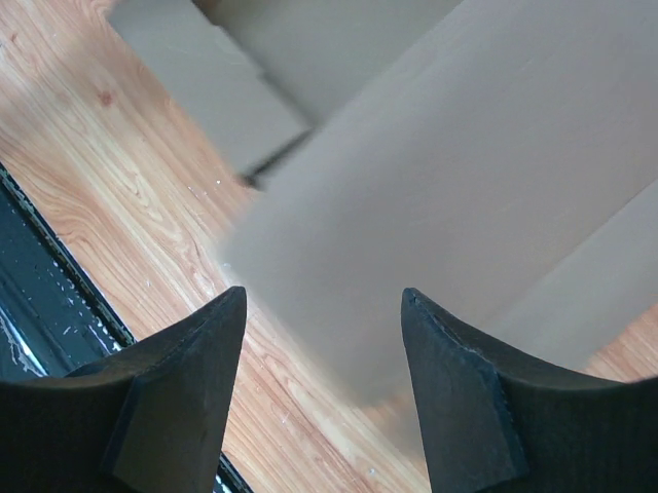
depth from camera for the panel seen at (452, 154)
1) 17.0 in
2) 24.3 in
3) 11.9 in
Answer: 3) 11.9 in
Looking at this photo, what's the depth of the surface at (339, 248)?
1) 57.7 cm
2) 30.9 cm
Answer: 2) 30.9 cm
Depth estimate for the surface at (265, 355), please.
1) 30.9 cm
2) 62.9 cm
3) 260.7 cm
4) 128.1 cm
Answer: 1) 30.9 cm
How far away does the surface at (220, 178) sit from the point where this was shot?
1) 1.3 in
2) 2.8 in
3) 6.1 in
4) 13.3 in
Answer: 4) 13.3 in
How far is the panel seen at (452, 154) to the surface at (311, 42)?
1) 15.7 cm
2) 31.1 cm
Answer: 1) 15.7 cm
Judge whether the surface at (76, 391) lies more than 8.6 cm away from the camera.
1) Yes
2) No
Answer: 2) No
